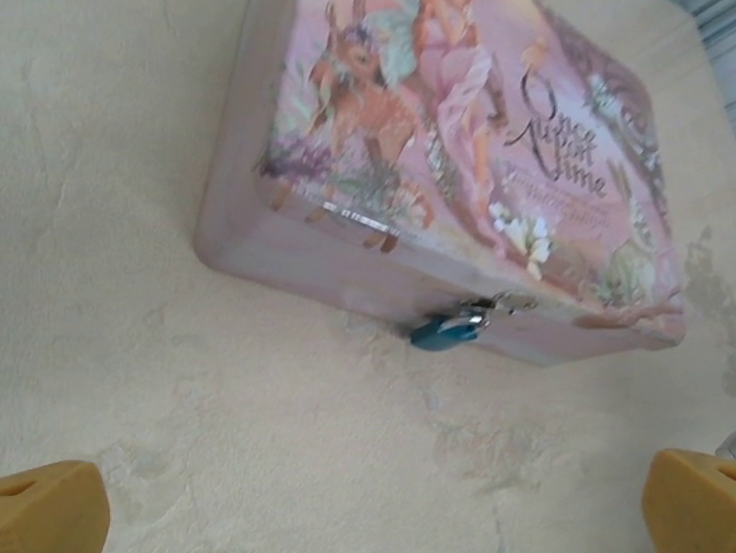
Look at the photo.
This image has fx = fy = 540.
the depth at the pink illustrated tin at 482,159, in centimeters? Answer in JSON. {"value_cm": 23.3}
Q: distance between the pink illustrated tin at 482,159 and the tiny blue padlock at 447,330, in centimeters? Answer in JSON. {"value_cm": 8.0}
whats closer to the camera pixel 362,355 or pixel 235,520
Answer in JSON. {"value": "pixel 235,520"}
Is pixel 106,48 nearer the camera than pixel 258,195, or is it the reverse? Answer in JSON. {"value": "pixel 258,195"}
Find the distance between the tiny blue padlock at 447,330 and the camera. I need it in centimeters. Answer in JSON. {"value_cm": 25.6}
